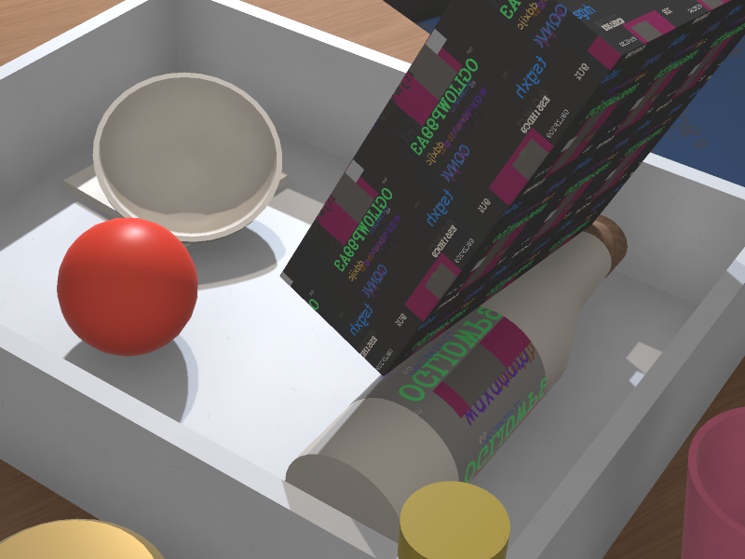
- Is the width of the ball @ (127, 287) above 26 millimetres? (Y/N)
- Y
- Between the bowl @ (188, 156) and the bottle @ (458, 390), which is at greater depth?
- the bowl
